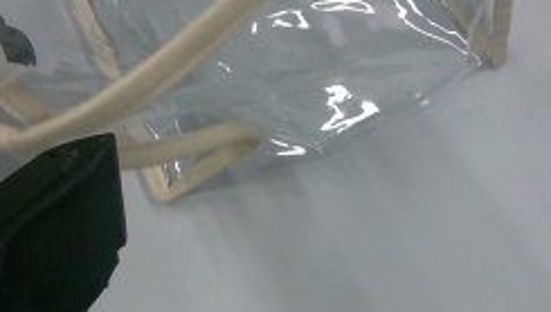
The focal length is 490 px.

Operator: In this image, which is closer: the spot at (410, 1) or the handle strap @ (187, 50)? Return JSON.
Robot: {"result": "handle strap @ (187, 50)"}
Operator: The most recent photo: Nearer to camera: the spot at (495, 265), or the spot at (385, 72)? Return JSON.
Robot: {"result": "spot at (495, 265)"}
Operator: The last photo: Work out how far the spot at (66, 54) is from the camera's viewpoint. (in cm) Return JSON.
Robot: {"result_cm": 32.5}
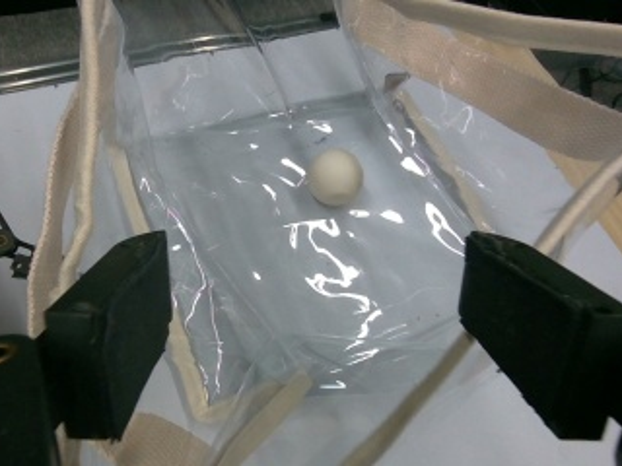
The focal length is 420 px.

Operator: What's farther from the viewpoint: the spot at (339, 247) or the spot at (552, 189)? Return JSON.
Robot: {"result": "spot at (552, 189)"}
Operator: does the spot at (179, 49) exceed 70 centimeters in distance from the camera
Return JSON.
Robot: {"result": false}
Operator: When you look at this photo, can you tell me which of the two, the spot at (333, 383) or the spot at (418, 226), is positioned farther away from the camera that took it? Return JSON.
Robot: {"result": "spot at (418, 226)"}
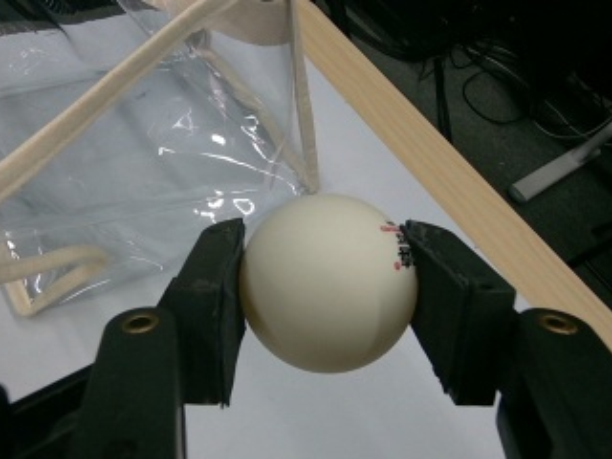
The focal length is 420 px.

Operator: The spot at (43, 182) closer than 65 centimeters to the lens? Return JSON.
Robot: {"result": true}
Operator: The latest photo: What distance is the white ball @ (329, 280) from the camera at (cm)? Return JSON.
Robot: {"result_cm": 8.1}
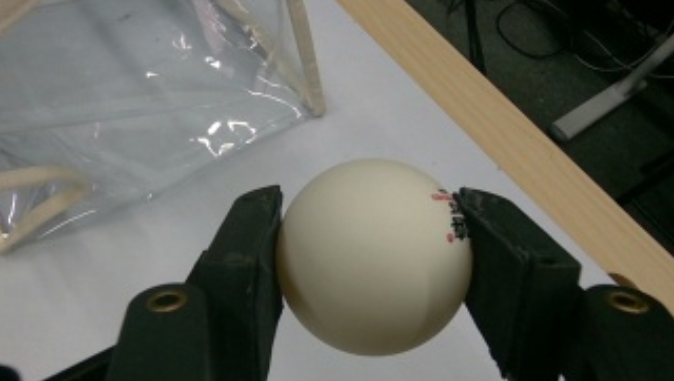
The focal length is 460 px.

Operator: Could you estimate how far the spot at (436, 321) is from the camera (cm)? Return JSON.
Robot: {"result_cm": 8.4}
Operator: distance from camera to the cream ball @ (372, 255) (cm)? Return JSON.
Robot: {"result_cm": 8.1}
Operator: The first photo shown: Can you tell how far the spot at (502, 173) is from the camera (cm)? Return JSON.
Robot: {"result_cm": 29.5}
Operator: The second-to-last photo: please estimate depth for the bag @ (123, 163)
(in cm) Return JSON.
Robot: {"result_cm": 34.4}
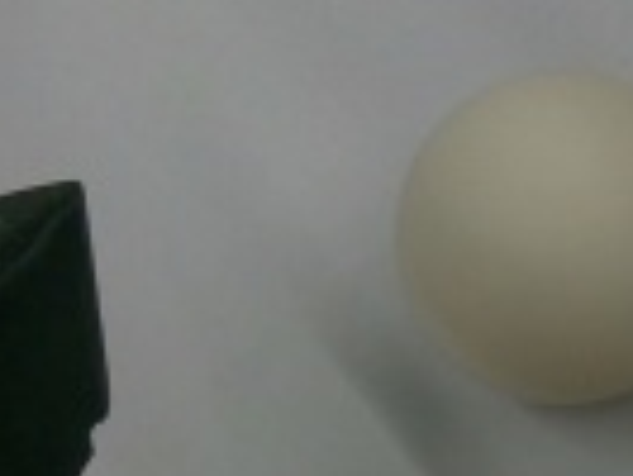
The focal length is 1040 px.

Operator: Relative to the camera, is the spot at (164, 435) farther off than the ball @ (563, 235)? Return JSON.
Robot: {"result": true}
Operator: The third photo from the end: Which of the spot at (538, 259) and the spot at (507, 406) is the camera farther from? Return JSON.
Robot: {"result": "spot at (538, 259)"}
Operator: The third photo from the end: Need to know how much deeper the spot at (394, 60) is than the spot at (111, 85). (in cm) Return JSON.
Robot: {"result_cm": 143.8}
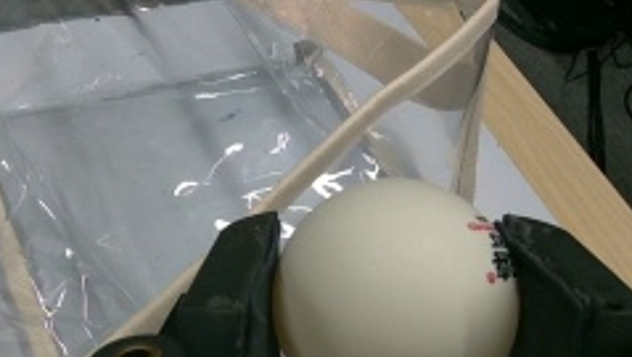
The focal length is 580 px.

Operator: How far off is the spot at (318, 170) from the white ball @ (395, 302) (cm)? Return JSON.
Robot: {"result_cm": 9.7}
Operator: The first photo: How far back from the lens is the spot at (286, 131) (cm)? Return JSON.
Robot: {"result_cm": 30.5}
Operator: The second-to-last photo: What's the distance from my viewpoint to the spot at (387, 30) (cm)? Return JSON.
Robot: {"result_cm": 15.9}
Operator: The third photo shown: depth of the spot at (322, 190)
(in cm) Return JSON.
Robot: {"result_cm": 38.1}
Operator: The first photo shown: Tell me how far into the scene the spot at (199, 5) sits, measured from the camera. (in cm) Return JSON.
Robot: {"result_cm": 34.5}
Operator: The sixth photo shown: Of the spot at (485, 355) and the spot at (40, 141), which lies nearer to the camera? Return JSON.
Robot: {"result": "spot at (485, 355)"}
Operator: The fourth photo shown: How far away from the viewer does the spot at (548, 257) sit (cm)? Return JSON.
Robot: {"result_cm": 7.1}
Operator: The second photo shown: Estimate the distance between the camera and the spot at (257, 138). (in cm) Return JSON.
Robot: {"result_cm": 33.1}
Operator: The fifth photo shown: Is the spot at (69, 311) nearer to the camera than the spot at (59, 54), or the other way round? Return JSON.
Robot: {"result": "spot at (69, 311)"}
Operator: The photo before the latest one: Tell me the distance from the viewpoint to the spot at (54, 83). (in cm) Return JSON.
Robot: {"result_cm": 16.4}
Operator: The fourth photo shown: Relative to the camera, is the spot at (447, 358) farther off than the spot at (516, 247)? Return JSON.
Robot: {"result": true}
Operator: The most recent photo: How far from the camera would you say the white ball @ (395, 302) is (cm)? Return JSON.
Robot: {"result_cm": 8.0}
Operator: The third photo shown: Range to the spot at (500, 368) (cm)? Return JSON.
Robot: {"result_cm": 7.4}
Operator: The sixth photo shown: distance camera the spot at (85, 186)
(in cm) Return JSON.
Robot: {"result_cm": 35.6}
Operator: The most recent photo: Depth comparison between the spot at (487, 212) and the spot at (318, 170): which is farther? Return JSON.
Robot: {"result": "spot at (487, 212)"}
